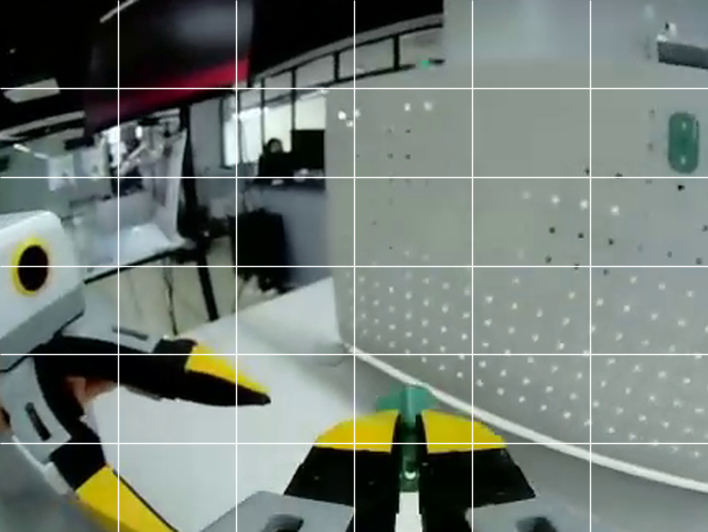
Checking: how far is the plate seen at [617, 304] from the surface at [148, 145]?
Approx. 4857mm.
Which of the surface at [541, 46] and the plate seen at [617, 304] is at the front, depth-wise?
The plate seen at [617, 304].
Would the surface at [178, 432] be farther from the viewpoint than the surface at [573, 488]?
Yes.
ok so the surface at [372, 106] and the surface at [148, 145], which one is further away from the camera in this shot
The surface at [148, 145].
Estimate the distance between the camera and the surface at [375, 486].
Approx. 65mm.
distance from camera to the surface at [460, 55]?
Approx. 2365mm.
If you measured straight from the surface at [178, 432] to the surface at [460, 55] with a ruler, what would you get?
Approx. 2975mm.
